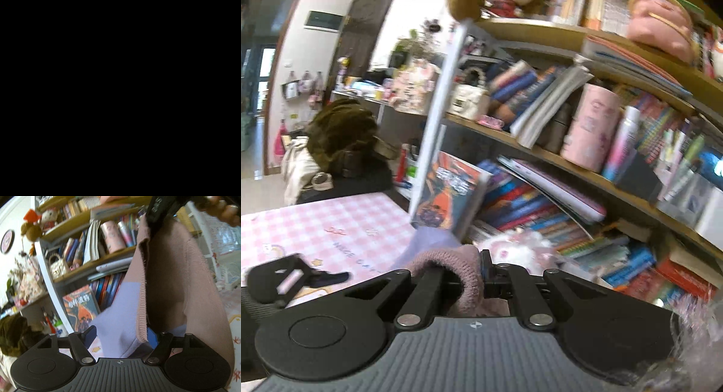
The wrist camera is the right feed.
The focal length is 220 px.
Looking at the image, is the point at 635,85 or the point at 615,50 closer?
the point at 615,50

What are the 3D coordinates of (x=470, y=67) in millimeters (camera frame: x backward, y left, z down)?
(-518, 13, -352)

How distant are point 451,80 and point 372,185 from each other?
44.7cm

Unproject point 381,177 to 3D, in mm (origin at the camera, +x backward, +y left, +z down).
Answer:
(-758, 333, -86)

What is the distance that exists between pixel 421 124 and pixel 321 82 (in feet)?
6.436

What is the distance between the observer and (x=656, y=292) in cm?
36.6

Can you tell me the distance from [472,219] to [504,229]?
0.298ft

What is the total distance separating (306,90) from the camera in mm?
1733

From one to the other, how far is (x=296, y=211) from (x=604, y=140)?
779mm

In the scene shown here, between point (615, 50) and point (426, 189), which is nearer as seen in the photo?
point (615, 50)

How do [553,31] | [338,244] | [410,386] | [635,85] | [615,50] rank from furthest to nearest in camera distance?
1. [338,244]
2. [553,31]
3. [635,85]
4. [615,50]
5. [410,386]

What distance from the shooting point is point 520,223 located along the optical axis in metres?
0.564

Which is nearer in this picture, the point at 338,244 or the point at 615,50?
the point at 615,50

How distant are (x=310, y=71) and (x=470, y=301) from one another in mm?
2829

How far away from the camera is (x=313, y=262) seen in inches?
15.04

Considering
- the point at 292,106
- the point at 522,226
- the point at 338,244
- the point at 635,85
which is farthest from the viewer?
the point at 292,106

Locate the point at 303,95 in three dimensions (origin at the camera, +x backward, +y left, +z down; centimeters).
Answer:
(-176.4, 192.6, -119.1)

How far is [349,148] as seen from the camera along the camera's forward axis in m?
0.662

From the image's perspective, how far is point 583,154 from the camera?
377 mm

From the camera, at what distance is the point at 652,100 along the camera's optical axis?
32.2 centimetres

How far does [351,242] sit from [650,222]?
0.742 m

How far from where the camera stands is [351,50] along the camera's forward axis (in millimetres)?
1499

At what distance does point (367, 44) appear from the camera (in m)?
1.329
